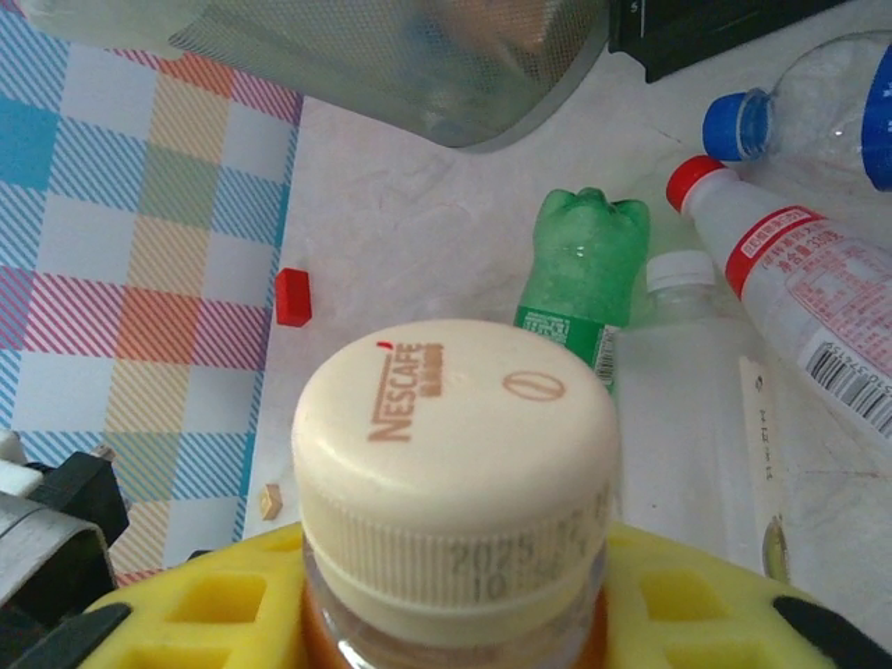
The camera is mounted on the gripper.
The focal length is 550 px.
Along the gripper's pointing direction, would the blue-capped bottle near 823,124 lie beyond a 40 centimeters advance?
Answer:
No.
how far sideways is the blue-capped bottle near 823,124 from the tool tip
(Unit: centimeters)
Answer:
Something like 14.7 centimeters right.
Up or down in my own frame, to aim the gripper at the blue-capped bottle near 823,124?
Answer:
It's up in the gripper's frame.
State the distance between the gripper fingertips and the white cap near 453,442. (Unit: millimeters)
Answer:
44 millimeters.
